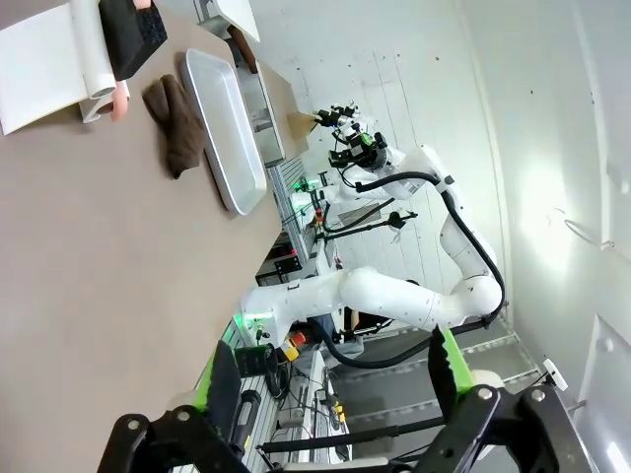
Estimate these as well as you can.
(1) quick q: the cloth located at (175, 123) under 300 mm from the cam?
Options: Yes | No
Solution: No
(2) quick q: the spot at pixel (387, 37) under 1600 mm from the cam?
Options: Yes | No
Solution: No
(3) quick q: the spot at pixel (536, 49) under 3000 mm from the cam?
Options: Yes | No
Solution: Yes
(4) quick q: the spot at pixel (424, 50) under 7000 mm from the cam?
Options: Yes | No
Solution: Yes
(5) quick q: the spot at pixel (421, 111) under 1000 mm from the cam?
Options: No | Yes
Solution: No
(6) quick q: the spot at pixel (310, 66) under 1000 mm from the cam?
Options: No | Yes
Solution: No
